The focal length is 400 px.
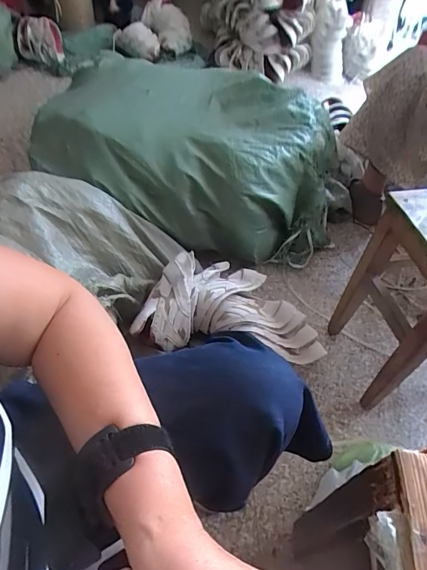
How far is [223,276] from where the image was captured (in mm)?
958

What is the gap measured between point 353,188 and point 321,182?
0.367m

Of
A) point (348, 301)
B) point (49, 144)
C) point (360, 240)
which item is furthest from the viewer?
point (360, 240)

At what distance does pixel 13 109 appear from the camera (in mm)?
1562

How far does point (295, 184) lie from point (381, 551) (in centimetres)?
83.6

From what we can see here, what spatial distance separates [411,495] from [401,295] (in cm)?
83.5

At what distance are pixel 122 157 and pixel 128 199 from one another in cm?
10.2

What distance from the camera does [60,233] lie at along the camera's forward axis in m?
0.861

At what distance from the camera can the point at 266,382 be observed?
0.379m

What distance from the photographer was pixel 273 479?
2.591ft

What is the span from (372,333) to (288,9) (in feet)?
4.383

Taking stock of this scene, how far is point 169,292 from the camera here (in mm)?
861

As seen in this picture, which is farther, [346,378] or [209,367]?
[346,378]

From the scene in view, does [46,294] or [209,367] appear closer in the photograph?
[46,294]

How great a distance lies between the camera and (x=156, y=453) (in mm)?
261

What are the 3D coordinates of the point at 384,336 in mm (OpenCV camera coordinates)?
(434, 131, 1010)

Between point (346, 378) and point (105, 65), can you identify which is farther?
point (105, 65)

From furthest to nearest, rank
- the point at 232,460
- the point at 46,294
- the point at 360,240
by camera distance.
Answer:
the point at 360,240 > the point at 232,460 > the point at 46,294

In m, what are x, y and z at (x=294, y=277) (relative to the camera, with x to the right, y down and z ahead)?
(0.232, -0.022, 1.138)

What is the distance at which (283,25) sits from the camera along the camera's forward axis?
5.372ft

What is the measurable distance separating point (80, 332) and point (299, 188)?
0.823 meters

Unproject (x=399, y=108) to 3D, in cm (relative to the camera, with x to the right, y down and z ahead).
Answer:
(48.3, -46.0, 103.3)

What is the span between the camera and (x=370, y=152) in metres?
1.168
